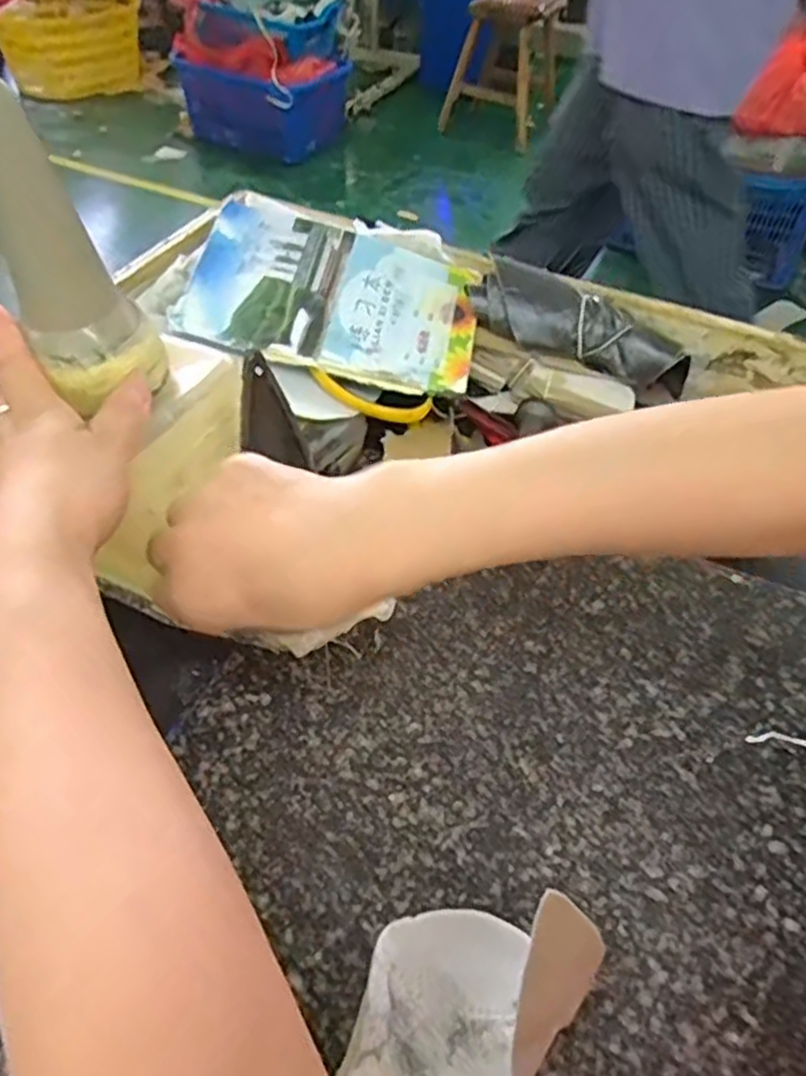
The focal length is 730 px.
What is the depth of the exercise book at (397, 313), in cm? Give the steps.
Endpoints: (332, 300), (474, 335)
Physical span ≈ 11.1 cm
Span in pixels = √((474 - 332)² + (335 - 300)²) = 146 px
Depth = focal length × physical span / span in pixels = 730 × 11.1 / 146 = 55.5 cm
